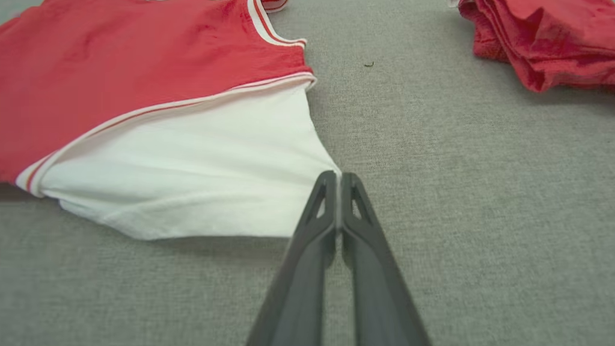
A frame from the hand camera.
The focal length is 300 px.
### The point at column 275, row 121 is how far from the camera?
0.171 m

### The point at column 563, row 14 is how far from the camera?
0.159 m

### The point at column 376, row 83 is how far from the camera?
0.212 m

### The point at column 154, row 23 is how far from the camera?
0.263 m

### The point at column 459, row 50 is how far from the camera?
0.232 m

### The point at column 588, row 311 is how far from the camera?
0.112 m

